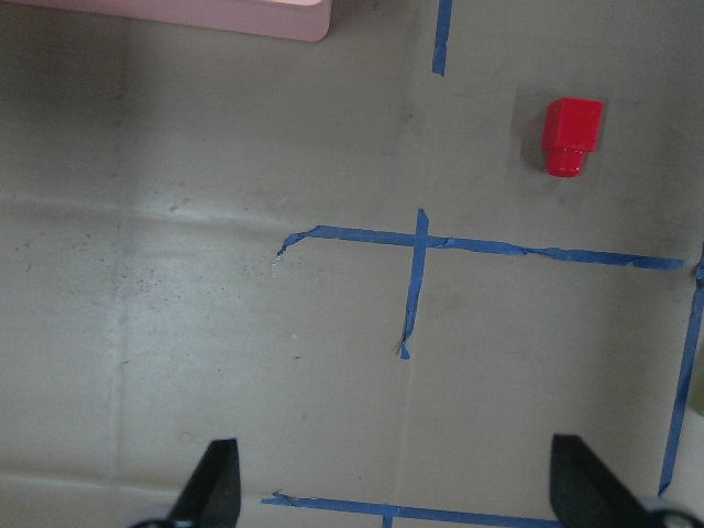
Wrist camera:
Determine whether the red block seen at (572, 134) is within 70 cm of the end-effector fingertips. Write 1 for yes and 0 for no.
1
